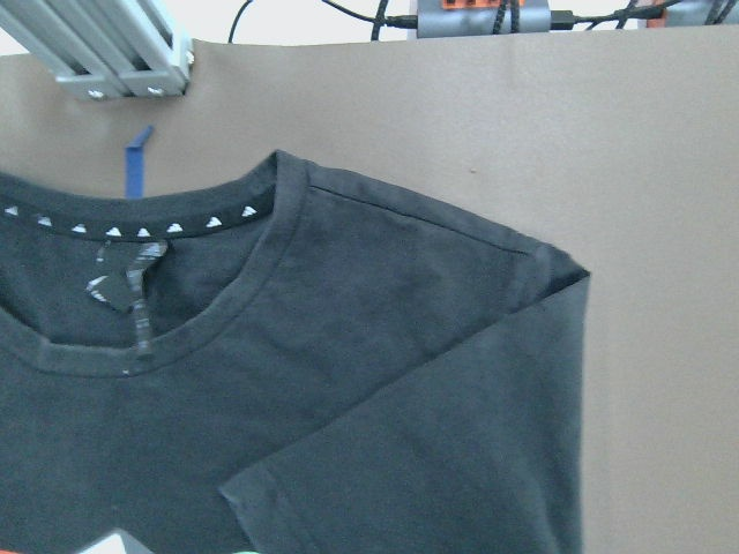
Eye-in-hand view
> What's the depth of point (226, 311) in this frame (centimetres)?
27.8 cm
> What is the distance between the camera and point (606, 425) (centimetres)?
26.4 cm
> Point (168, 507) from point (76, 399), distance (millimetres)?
72 mm
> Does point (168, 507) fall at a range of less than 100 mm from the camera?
no
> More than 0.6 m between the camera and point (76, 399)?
no
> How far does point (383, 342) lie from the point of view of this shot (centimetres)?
27.3 cm
